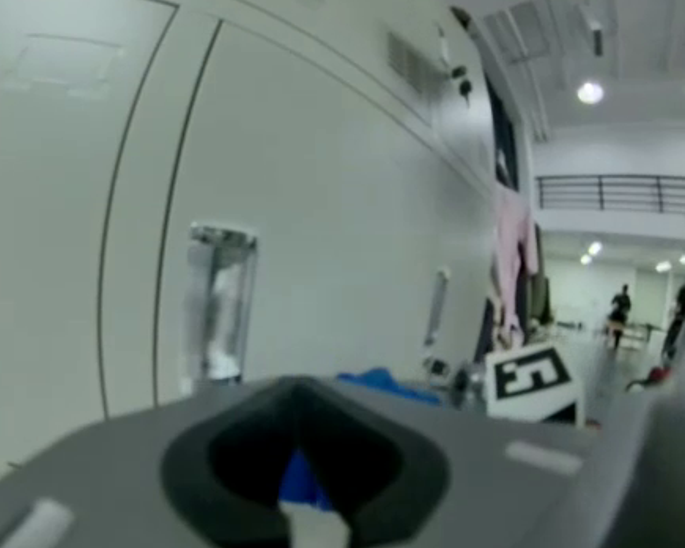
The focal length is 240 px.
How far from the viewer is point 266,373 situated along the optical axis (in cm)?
16.0

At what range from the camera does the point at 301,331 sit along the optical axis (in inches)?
6.95

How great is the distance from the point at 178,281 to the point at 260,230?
0.059 meters

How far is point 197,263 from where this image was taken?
11.8 cm

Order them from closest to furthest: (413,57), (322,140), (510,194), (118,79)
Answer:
(118,79)
(322,140)
(413,57)
(510,194)

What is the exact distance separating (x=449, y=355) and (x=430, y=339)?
10.4 centimetres

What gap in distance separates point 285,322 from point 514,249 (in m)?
1.346

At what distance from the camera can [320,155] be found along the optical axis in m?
0.168

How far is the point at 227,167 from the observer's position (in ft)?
0.401

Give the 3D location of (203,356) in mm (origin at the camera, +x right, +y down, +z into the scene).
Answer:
(-84, 53, 127)

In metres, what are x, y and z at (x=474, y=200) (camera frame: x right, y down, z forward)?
(0.240, -0.126, 0.402)

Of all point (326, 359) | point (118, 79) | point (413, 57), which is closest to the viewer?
point (118, 79)

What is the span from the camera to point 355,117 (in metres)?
0.187

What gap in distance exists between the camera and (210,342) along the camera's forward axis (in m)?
0.129

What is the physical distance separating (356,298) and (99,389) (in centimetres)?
20.0

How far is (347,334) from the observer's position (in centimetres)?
21.2

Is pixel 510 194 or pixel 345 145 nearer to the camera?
pixel 345 145

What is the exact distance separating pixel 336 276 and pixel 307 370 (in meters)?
0.081

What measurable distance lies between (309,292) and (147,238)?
115 millimetres

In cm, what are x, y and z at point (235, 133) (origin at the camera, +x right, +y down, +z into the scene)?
(-6.3, -8.8, 12.2)

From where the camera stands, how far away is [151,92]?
0.273 ft

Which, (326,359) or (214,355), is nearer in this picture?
(214,355)
